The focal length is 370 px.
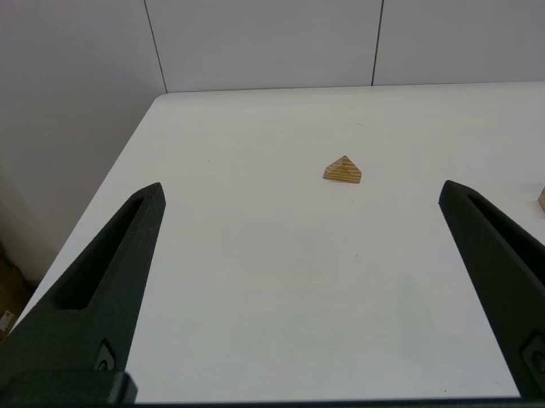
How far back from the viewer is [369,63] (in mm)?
671

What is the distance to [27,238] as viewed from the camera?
1112mm

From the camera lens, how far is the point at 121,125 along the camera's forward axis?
2.532 ft

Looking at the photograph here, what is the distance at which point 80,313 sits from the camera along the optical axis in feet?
0.228

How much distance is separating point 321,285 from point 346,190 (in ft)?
0.501

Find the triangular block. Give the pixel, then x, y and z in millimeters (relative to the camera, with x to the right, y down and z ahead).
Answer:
[343, 170], at (92, -44, 478)

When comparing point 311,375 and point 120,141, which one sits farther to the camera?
point 120,141

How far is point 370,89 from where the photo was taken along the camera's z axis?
688 millimetres

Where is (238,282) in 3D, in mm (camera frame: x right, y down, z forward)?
(-34, 77, 359)

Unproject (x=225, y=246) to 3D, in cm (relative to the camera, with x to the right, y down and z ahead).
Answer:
(-5.1, 4.6, 39.7)

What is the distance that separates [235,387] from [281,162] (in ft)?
1.019

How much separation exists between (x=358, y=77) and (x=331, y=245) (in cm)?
42.3

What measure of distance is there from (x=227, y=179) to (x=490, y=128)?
1.350ft

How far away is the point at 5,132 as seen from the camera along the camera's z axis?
79.5 cm

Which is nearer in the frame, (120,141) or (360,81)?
(360,81)

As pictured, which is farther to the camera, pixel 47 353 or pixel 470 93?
pixel 470 93

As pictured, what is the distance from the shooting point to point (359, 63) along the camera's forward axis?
67.1cm

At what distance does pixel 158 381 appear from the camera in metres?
0.288
